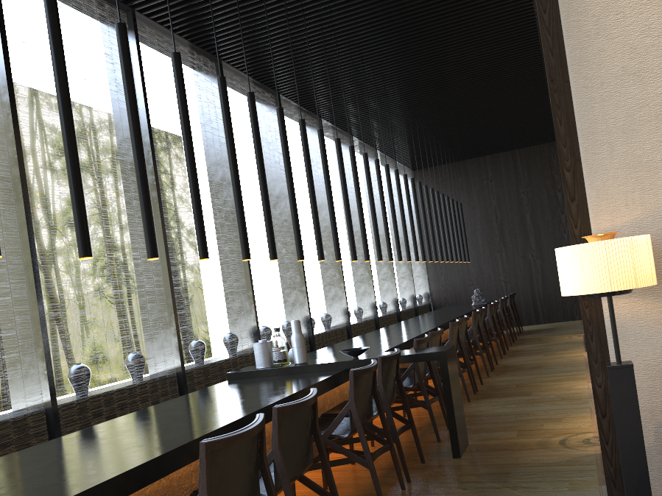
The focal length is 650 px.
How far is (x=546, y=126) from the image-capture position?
12909mm

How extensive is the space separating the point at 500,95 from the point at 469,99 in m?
0.48

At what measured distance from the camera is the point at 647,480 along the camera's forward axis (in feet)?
8.81

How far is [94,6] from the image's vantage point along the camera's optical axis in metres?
5.35

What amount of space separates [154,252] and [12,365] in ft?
4.42

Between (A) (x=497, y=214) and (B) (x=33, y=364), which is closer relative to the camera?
(B) (x=33, y=364)

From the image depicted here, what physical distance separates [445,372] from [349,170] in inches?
282

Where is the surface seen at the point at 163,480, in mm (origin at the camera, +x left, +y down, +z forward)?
(827, 1146, 3119)

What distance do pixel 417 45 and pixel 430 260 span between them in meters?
3.64

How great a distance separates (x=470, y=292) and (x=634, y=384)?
12.5 m

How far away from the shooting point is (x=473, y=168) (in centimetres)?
1511

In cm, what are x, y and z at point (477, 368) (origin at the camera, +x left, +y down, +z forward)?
(-169, 139, 750)

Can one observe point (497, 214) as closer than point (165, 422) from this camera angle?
No

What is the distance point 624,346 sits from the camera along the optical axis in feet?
9.98

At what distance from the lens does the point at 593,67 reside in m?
3.13

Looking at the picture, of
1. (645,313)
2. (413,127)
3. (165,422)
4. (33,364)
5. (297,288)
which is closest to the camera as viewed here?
(645,313)

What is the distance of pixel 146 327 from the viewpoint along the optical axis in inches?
206

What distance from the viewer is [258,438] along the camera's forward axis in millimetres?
2552

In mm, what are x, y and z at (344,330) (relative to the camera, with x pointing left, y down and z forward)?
(-208, 1236, 9669)

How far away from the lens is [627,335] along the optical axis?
3040 mm

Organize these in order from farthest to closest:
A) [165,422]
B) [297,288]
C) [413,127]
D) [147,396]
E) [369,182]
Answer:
1. [413,127]
2. [297,288]
3. [369,182]
4. [147,396]
5. [165,422]

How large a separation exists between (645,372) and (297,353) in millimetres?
2694
